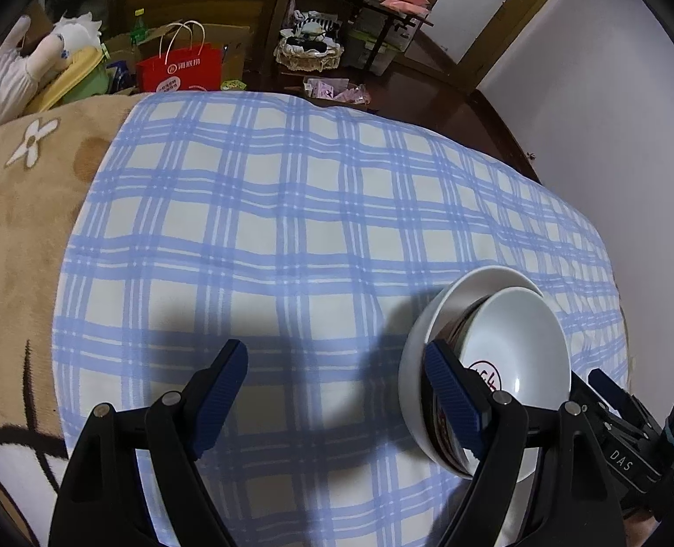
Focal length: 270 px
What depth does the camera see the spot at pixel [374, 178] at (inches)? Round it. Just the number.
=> 9
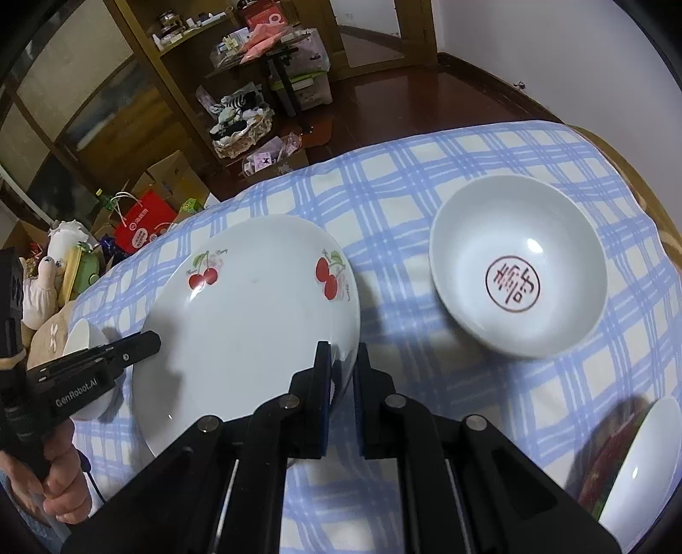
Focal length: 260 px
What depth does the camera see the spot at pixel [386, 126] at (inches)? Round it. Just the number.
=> 40
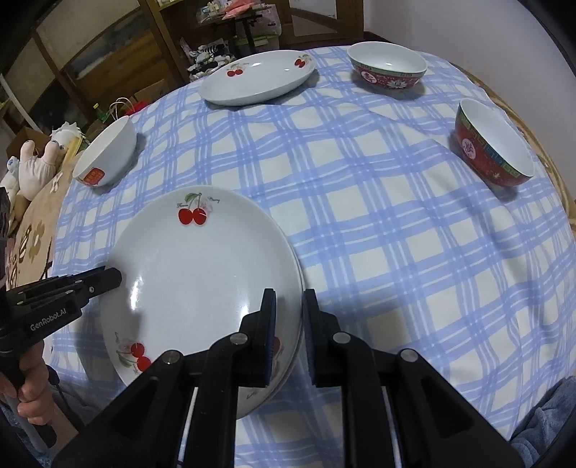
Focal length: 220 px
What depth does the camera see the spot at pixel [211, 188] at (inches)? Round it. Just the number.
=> 7
